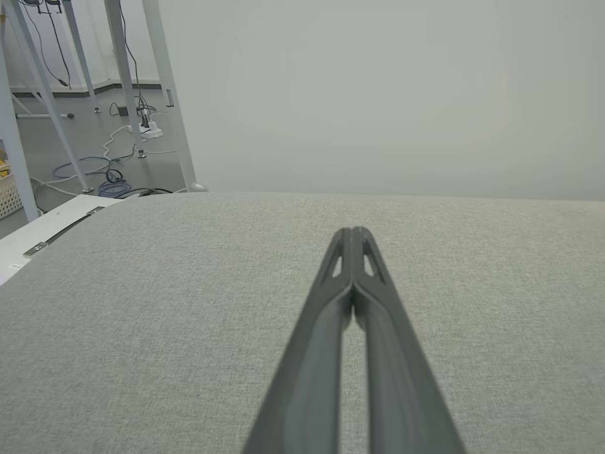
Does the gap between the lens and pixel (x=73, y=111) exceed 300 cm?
no
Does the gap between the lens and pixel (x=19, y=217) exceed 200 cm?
no
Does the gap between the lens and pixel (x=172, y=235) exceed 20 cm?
yes
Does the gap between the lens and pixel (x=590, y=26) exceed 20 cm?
yes
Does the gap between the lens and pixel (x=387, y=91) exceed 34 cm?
yes
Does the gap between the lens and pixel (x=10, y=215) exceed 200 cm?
no
